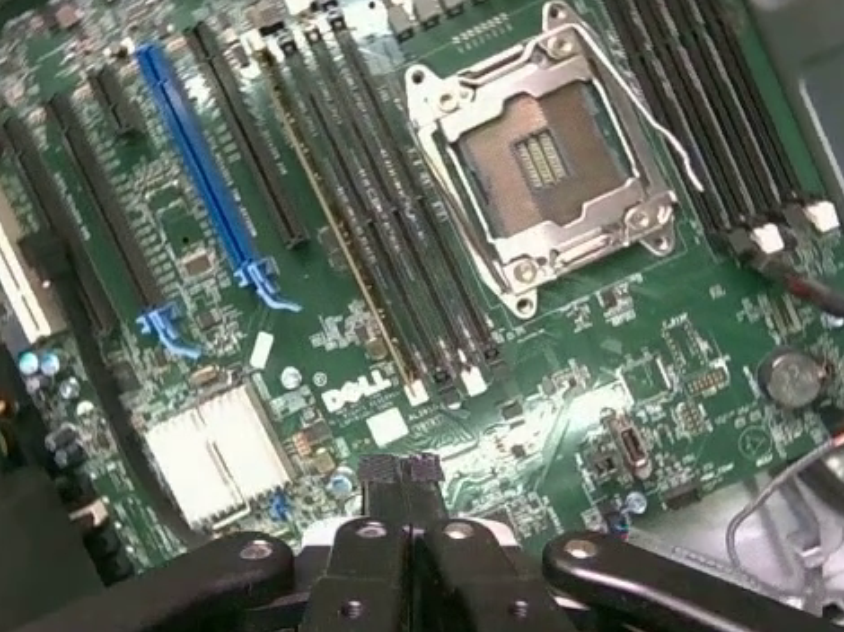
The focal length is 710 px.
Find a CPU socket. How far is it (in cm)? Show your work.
Location: (532, 139)
Endpoints: (498, 54), (593, 261)
Span in the image = sqrt((593 - 498)**2 + (261 - 54)**2) = 228 px
Actual span ~ 8.4 cm
Depth = focal length * actual span / span in the image = 710 * 8.4 / 228 = 26.2 cm
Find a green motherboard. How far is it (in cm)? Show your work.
Location: (579, 394)
Endpoints: (121, 397), (649, 91)
Span in the image = sqrt((649 - 121)**2 + (397 - 91)**2) = 610 px
Actual span ~ 23.5 cm
Depth = focal length * actual span / span in the image = 710 * 23.5 / 610 = 27.4 cm
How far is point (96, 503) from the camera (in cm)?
28.2
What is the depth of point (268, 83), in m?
0.267
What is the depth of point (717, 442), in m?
0.269
